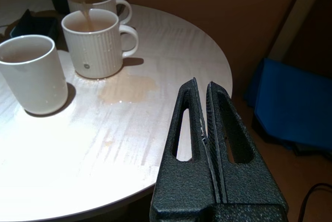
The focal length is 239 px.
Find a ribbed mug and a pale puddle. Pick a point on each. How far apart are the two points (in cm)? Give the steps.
Ribbed mug: pixel (96, 46), depth ≈ 38.6 cm
Pale puddle: pixel (127, 89), depth ≈ 41.6 cm
Offset across the image ≈ 8.1 cm
Depth offset = 41.6 - 38.6 = 3.0 cm
Total distance = √(offset across the image² + depth offset²) = √(8.1² + 3.0²) = 8.6 cm
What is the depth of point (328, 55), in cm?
75.5
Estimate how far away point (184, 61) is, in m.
0.490
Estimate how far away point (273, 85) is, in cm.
71.4
